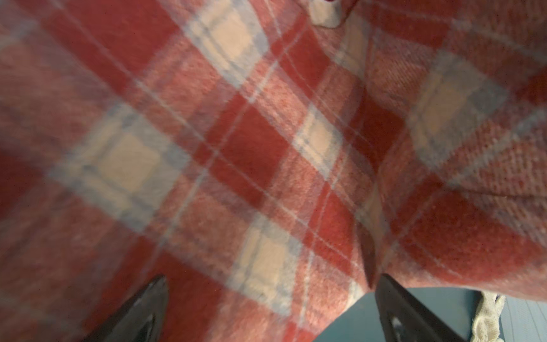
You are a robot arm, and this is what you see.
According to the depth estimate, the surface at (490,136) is 92mm from the camera.
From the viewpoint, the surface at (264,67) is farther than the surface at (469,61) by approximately 50mm.
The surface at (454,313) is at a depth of 314mm.
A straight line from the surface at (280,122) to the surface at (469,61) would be 105mm long.
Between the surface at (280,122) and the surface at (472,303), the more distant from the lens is the surface at (472,303).
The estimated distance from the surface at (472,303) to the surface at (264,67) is 474mm.
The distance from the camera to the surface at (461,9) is 103mm.
